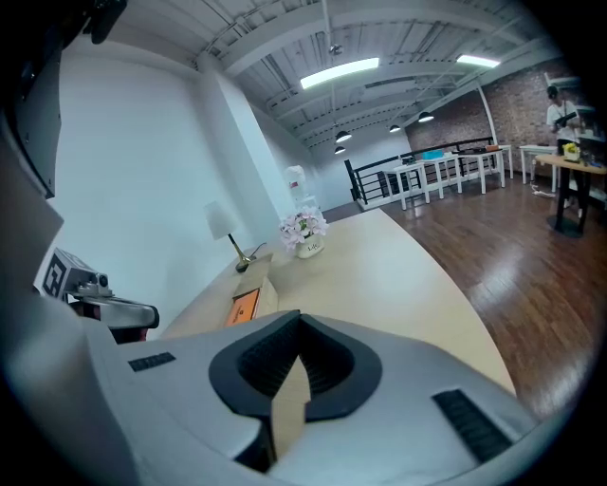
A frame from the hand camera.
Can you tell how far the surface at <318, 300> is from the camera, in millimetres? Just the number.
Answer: 344
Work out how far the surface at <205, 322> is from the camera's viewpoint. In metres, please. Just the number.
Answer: 0.428
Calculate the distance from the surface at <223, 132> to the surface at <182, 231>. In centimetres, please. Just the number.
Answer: 98.3
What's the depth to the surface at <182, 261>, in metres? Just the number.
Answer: 0.642
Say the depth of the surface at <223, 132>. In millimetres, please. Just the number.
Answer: 1013
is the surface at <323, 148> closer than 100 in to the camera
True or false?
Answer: false
